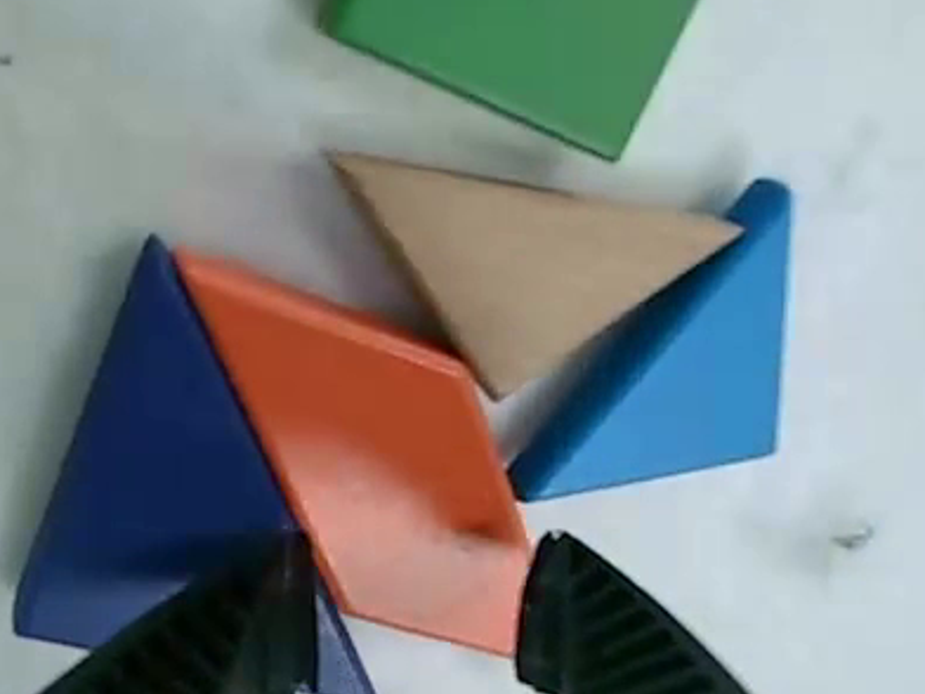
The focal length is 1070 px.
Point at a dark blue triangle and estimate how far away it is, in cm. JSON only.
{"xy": [161, 489], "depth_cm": 12.2}
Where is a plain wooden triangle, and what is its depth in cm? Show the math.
Position in the image: (539, 263)
Endpoints: (500, 398), (536, 189)
Apparent size = √((536 − 500)² + (398 − 189)²) = 212 px
True size ≈ 2.4 cm
Distance = focal length × true size ÷ apparent size = 1070 × 2.4 ÷ 212 = 12.1 cm
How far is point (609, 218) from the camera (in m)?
0.119
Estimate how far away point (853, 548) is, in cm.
16.5
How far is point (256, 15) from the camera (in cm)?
11.6
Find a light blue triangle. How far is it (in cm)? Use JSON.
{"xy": [680, 381], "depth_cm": 13.1}
